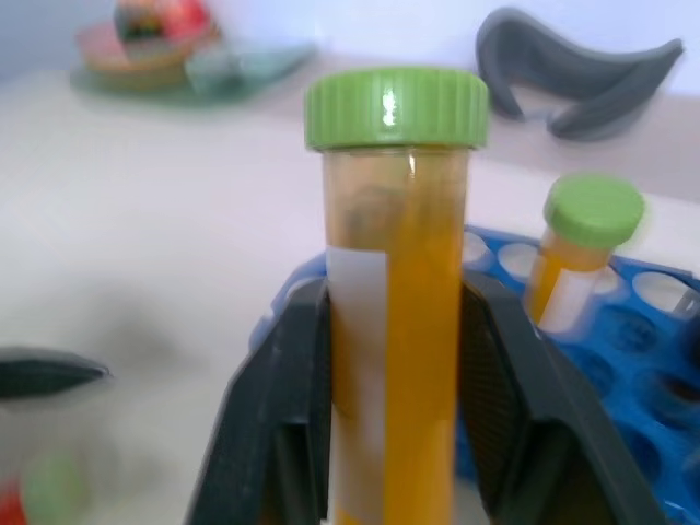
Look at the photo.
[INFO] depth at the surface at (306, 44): 23.7 in
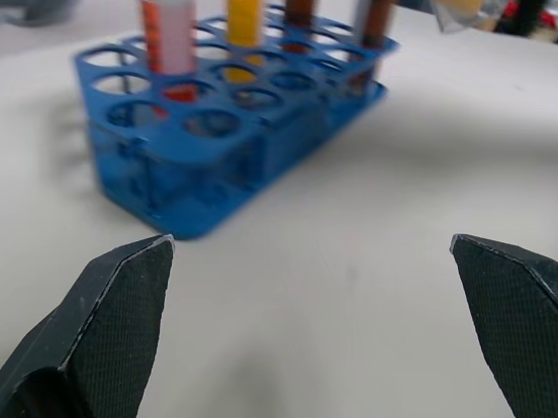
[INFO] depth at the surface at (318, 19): 13.5 in
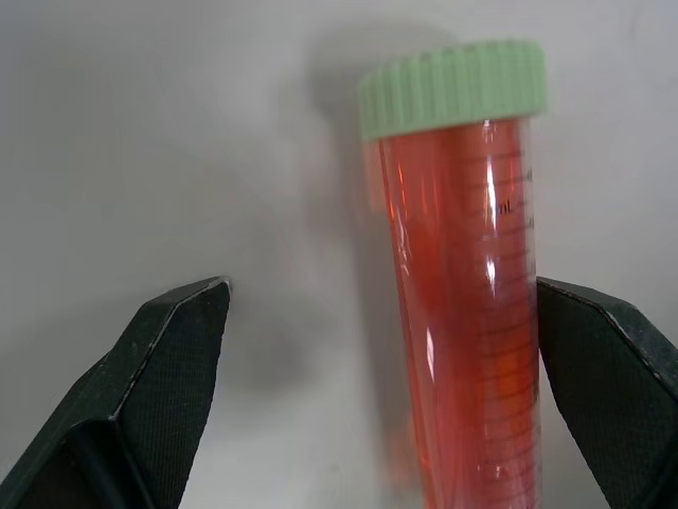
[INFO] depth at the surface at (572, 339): 3.2 in
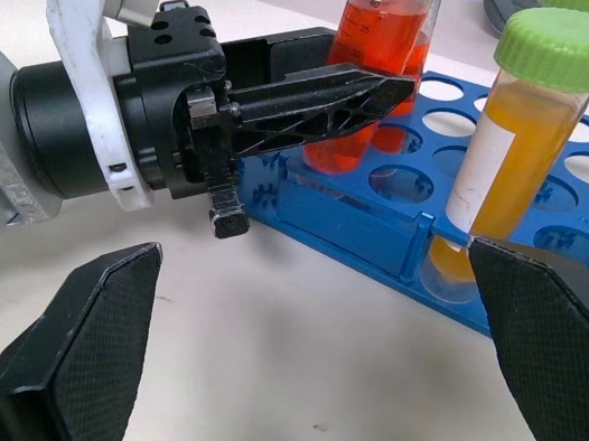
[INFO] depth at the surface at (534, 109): 5.6 in
